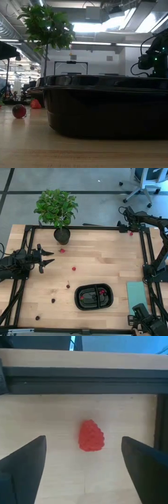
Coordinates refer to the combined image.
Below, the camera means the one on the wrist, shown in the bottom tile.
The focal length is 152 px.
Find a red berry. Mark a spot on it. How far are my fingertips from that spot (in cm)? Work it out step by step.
Where the fingertips would meet: pixel (87, 445), depth ≈ 10.9 cm
Red berry: pixel (90, 435), depth ≈ 13.4 cm
Forward = object depth − fingertip depth = 13.4 − 10.9 = 2.5 cm
Right of the fingertips ≈ 0.6 cm
Down from the fingertips ≈ -0.5 cm
Distance = √(forward² + right² + down²) = √(2.5² + 0.6² + (-0.5)²) = 2.6 cm
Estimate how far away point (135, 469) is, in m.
0.089
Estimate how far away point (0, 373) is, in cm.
10.6
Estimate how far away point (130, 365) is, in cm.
14.3
